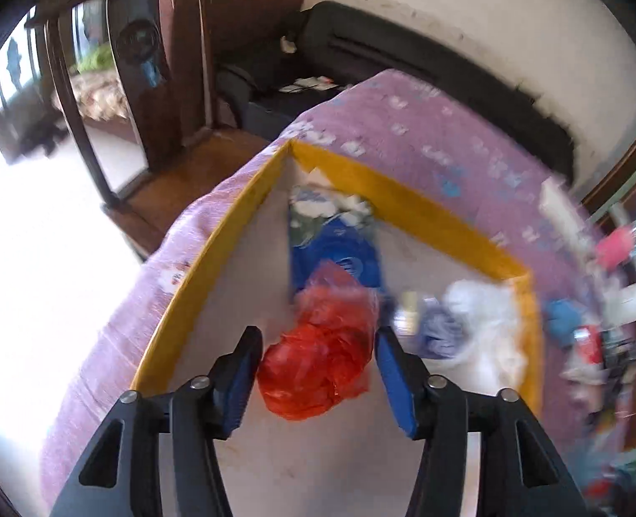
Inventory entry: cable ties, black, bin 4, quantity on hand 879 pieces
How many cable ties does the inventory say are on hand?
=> 879 pieces
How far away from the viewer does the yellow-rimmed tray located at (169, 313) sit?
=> ~8.9 centimetres
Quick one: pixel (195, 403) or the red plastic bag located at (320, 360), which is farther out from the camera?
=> the red plastic bag located at (320, 360)
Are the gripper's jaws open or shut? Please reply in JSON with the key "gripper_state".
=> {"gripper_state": "open"}
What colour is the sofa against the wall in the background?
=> The sofa is black.
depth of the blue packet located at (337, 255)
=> ~13.6 centimetres
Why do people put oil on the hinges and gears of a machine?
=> Oil reduces friction, so the moving parts run smoothly and wear out more slowly.
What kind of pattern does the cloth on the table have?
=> The cloth has a floral pattern.
